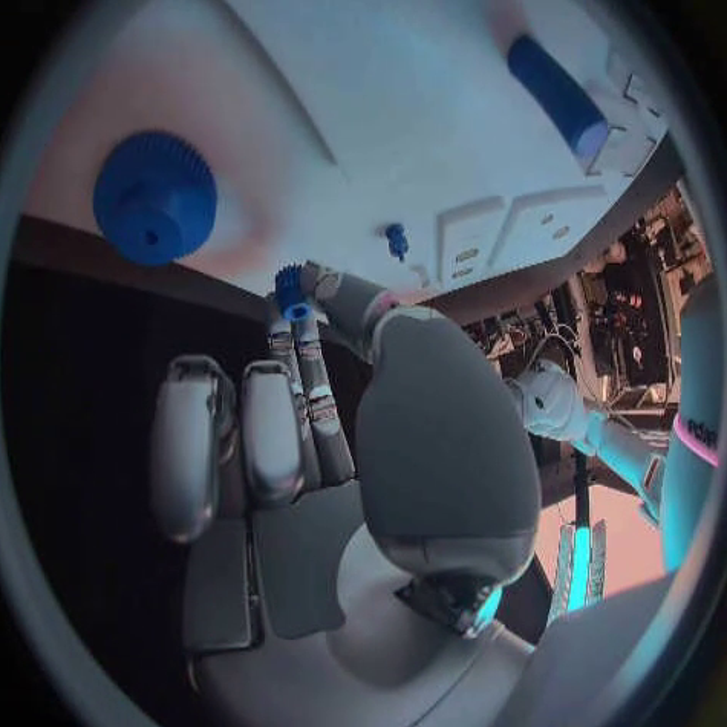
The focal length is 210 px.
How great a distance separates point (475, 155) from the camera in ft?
0.266

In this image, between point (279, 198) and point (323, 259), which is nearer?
point (279, 198)

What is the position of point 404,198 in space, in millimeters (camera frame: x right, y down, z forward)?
(26, -82, 110)

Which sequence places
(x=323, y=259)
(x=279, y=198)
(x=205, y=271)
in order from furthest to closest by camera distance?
(x=323, y=259) → (x=205, y=271) → (x=279, y=198)

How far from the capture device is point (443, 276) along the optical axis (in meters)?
0.216

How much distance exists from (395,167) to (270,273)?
0.108 meters

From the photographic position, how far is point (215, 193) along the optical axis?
6.3cm

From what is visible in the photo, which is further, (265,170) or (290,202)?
(290,202)

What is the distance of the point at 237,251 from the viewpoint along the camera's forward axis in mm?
110

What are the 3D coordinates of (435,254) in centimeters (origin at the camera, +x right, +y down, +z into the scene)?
(7.0, -8.5, 18.3)

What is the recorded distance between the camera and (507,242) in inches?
6.36

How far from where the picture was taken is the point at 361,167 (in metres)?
0.084

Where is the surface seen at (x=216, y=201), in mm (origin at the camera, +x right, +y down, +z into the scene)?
(-64, -58, 65)

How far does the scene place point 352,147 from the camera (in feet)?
0.238

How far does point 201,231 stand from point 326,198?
2.59 inches

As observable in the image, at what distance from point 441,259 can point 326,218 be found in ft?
0.394

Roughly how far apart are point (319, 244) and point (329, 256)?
0.017 meters

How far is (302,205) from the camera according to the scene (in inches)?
3.81

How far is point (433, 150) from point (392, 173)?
0.079ft

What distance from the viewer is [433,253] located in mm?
179

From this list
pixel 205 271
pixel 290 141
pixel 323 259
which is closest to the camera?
pixel 290 141

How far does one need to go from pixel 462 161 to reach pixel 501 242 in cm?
11.3

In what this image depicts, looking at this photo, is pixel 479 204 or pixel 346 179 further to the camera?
pixel 479 204
